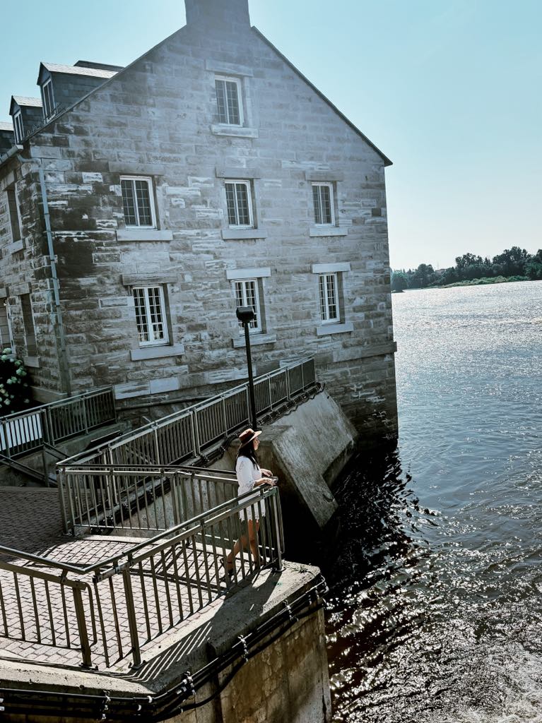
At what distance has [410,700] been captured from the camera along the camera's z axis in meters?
9.02

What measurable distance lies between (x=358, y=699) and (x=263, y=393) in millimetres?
9013

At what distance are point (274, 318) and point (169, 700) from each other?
15214 millimetres

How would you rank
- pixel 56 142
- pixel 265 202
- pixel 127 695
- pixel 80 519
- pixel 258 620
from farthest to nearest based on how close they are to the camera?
pixel 265 202 → pixel 56 142 → pixel 80 519 → pixel 258 620 → pixel 127 695

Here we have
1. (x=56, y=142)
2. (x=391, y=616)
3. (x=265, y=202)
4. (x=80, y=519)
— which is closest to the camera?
(x=80, y=519)

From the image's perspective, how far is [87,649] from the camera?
5.82 meters

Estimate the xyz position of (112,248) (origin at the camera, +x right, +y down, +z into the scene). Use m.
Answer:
(-4.46, -3.17, 16.42)

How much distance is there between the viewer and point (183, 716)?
5777 mm

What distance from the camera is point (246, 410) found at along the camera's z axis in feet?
51.4

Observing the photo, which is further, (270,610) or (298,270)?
(298,270)

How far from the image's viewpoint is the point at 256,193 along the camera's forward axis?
19.3m

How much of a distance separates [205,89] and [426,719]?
56.2ft

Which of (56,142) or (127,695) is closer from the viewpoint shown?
(127,695)

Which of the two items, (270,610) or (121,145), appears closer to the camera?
(270,610)

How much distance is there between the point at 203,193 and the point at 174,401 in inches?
255

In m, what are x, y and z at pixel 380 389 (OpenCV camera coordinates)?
(4.29, 1.09, 22.86)

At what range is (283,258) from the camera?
788 inches

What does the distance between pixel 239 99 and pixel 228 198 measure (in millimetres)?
3196

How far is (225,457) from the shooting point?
13.8m

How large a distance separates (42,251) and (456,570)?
12991 mm

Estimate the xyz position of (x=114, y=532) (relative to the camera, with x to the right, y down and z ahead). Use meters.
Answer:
(-2.58, 2.83, 9.63)

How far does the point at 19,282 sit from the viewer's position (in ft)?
58.9

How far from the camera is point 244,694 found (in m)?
6.48
